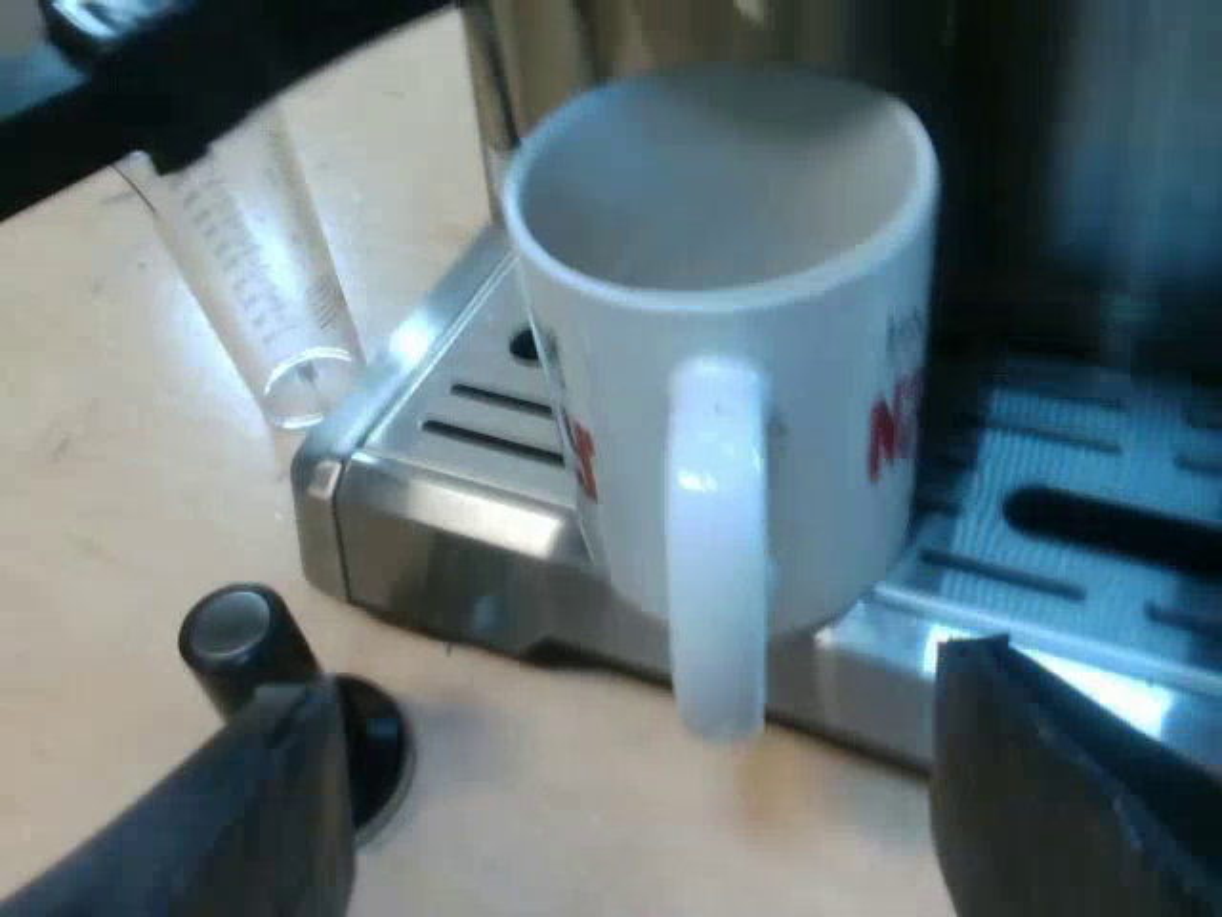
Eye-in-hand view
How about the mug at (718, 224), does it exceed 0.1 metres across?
Nope
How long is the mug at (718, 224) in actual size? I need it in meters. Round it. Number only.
0.12
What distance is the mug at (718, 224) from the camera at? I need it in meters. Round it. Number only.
0.25
